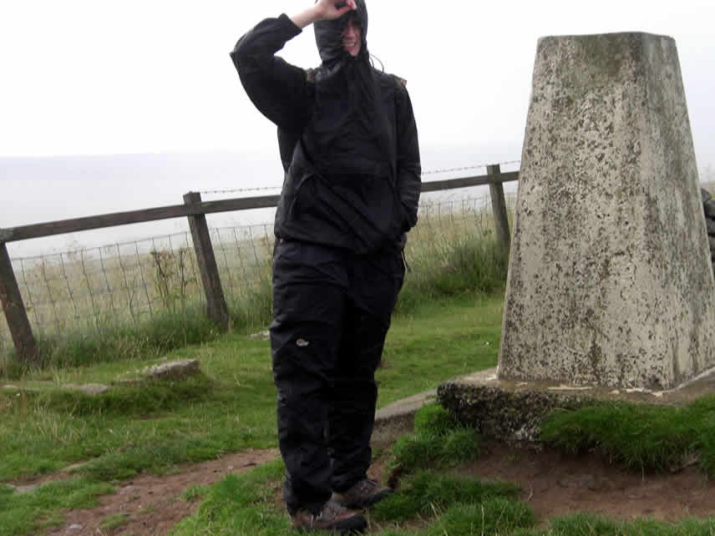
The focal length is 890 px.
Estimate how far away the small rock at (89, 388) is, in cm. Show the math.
Edge pixels: (62, 387), (110, 387)
Actual size: about 38.9 cm
Size in pixels = 110 - 62 = 48 px
Distance from the camera = focal length * actual size / size in pixels = 890 * 38.9 / 48 = 721.3 cm
